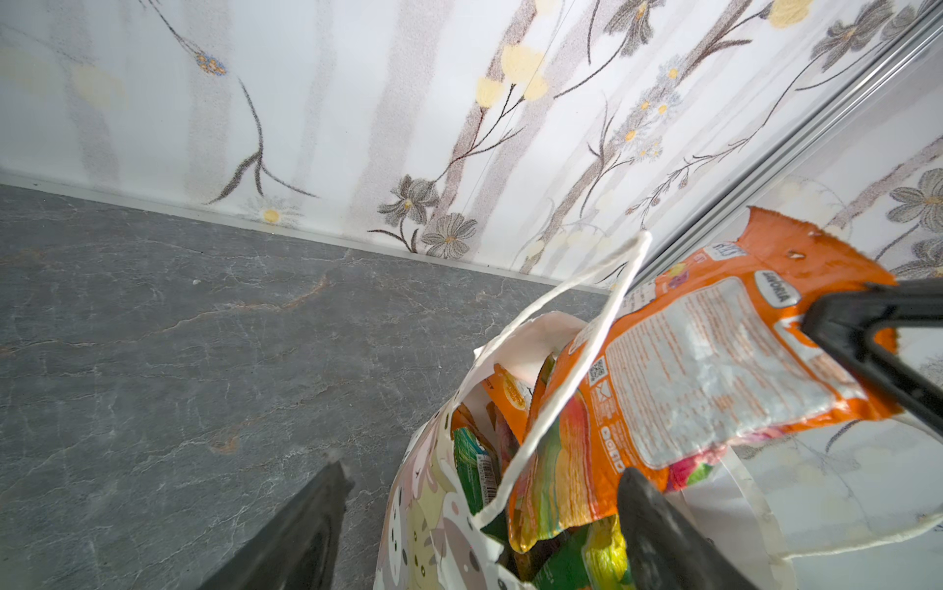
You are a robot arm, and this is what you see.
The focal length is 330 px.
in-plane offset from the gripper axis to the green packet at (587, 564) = 5 centimetres to the right, 10 centimetres down
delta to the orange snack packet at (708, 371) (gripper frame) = 9 centimetres to the right, 0 centimetres up, 4 centimetres forward
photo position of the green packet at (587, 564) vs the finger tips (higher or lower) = lower
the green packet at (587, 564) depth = 17 centimetres
